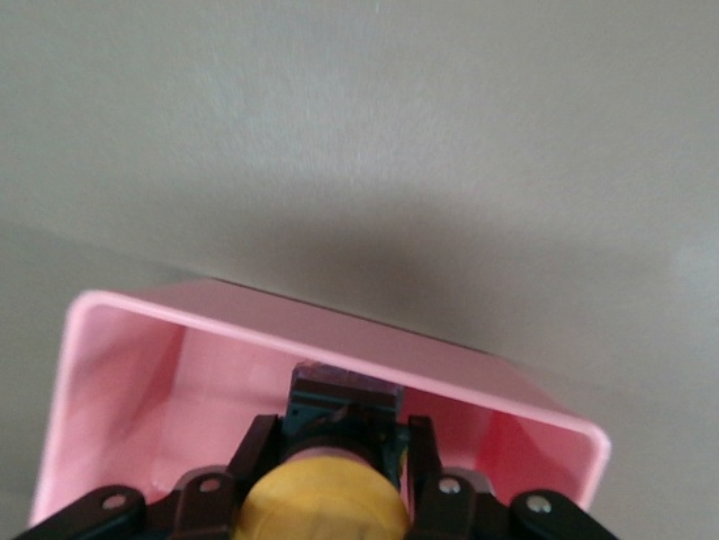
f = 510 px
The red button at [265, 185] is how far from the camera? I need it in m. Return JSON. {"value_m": null}
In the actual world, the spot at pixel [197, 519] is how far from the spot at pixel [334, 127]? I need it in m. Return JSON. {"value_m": 0.136}
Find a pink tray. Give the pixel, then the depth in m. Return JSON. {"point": [349, 347], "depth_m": 0.143}
